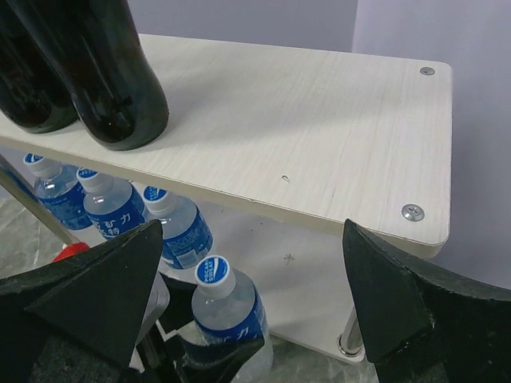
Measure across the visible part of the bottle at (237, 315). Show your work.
Real span ≈ 5.7 cm
Opposite edges: (202, 333), (262, 304)
Span in pixels = sqrt((262 - 202)^2 + (333 - 304)^2) = 67 px
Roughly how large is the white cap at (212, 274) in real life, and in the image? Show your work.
Real span ≈ 3.5 cm
Opposite edges: (204, 258), (224, 297)
Span in pixels = sqrt((224 - 204)^2 + (297 - 258)^2) = 44 px
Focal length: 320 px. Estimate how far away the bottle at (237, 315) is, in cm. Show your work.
Distance = focal length * real span / span in pixels = 320 * 5.7 / 67 = 27.2 cm
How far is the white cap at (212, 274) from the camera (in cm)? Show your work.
Distance = focal length * real span / span in pixels = 320 * 3.5 / 44 = 25.5 cm
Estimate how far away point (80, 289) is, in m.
0.09
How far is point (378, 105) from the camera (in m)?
0.24
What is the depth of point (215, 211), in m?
0.55
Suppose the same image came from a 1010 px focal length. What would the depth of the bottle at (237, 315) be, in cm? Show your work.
Distance = focal length * real span / span in pixels = 1010 * 5.7 / 67 = 85.9 cm
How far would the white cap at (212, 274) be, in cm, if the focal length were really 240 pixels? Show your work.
Distance = focal length * real span / span in pixels = 240 * 3.5 / 44 = 19.1 cm
